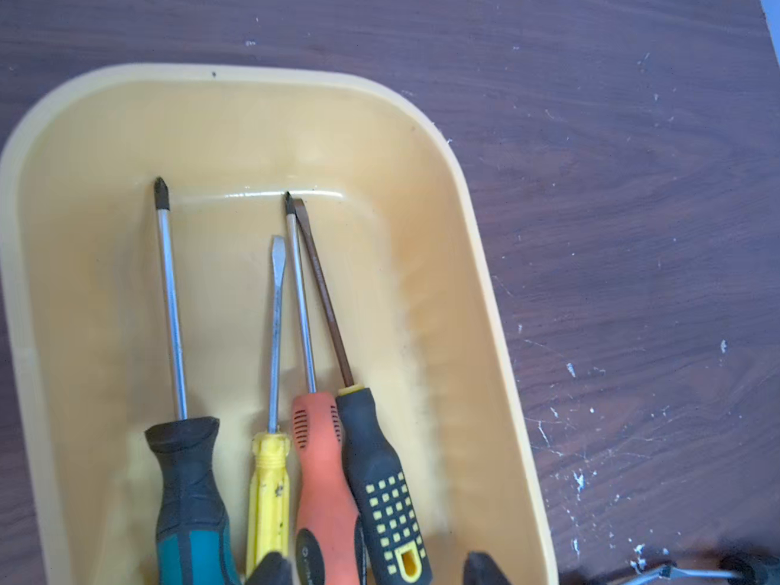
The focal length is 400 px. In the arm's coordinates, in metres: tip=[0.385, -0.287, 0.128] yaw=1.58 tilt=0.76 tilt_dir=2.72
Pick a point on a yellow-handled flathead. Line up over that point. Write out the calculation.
Yellow-handled flathead: at (267, 539)
Where the gripper would land: (299, 495)
Error right in the image ≈ -0.012 m
Error up in the image ≈ -0.016 m
Image right, in the arm's axes = (cos(yaw), sin(yaw)) = (cos(1.58), sin(1.58)) = (-0.009, 1.000)
Image up, in the arm's axes = (-sin(yaw), cos(yaw)) = (-1.000, -0.009)
Move = error right * image right + error up * image up = -0.012 * (-0.009, 1.000) + (-0.016) * (-1.000, -0.009) = (0.016, -0.012) m
Goal = tip + move = (0.385, -0.287) + (0.016, -0.012) = (0.401, -0.299) m
Length of the move = sqrt(0.016^2 + (-0.012)^2) = 0.02000 m
Lined up to begin with (within 0.02 m)? 0.02000 >= 0.02, so no
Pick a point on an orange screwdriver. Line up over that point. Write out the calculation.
Orange screwdriver: at (330, 539)
Where the gripper would land: (299, 495)
Error right in the image ≈ 0.012 m
Error up in the image ≈ -0.015 m
Image right, in the arm's axes = (cos(yaw), sin(yaw)) = (cos(1.58), sin(1.58)) = (-0.009, 1.000)
Image up, in the arm's axes = (-sin(yaw), cos(yaw)) = (-1.000, -0.009)
Move = error right * image right + error up * image up = 0.012 * (-0.009, 1.000) + (-0.015) * (-1.000, -0.009) = (0.015, 0.012) m
Goal = tip + move = (0.385, -0.287) + (0.015, 0.012) = (0.400, -0.275) m
Length of the move = sqrt(0.015^2 + 0.012^2) = 0.019 m
Lined up to begin with (within 0.02 m)? 0.019 < 0.02, so yes
